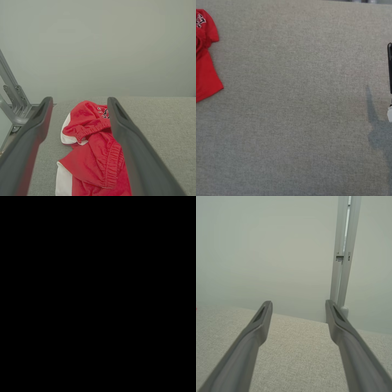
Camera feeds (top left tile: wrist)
Q: Camera distance of the plain pale wall located at (92, 39)? Answer in inches.
A: 21.7 in
Q: What's the depth of the spot at (127, 68) in this frame? Answer in inches.
A: 25.1 in
Q: Does the camera see the spot at (56, 130) from a shorter distance than the spot at (83, 130)?
A: Nope
Q: I need to know: is the spot at (54, 68) over 60 in from the camera?
A: Nope
Q: How far does the camera sit from the spot at (58, 45)? Answer in inches.
A: 22.1 in
Q: What's the length of the vector from the spot at (83, 130) to the plain pale wall located at (92, 39)? Answer in inches.
A: 16.4 in
Q: For my depth test, please say which of the spot at (180, 133) and the spot at (152, 34) is the farther object.
A: The spot at (152, 34)
